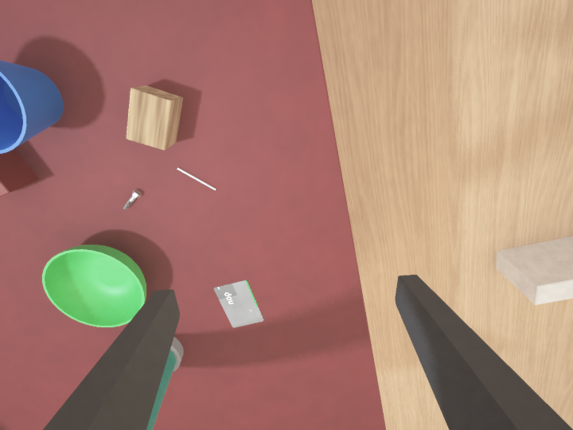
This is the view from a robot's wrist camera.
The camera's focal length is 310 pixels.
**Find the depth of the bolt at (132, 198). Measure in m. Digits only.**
0.394

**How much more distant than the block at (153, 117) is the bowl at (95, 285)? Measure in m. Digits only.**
0.138

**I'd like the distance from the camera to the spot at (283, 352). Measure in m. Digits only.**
0.529

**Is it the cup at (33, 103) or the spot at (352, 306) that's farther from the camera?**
spot at (352, 306)

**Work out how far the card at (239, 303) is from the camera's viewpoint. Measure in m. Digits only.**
0.480

